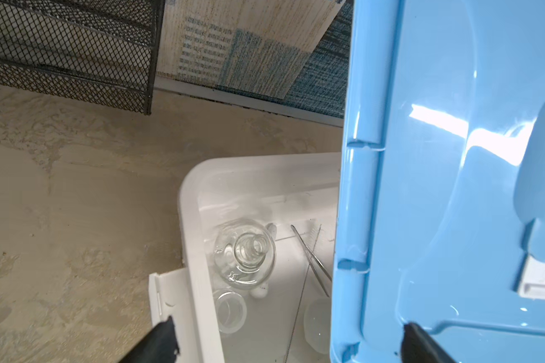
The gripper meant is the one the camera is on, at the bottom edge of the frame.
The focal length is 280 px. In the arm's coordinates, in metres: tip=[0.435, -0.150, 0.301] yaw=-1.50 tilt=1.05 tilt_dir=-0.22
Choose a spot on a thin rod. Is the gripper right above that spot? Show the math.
Thin rod: pixel (298, 305)
Spot straight below the gripper: (208, 345)
Gap right in the picture: about 0.158 m
Gap up in the picture: about 0.047 m
Picture right, in the arm's axes = (cos(yaw), sin(yaw)) = (cos(-1.50), sin(-1.50)) = (0.071, -0.997)
Picture up, in the arm's axes = (-sin(yaw), cos(yaw)) = (0.997, 0.071)
Move = gap right * picture right + gap up * picture up = 0.158 * (0.071, -0.997) + 0.047 * (0.997, 0.071) = (0.058, -0.154) m
Target = tip + move = (0.435, -0.150) + (0.058, -0.154) = (0.493, -0.304) m
Length of the move = sqrt(0.058^2 + (-0.154)^2) = 0.165 m
Lined up (within 0.02 m)? 0.165 >= 0.02, so no
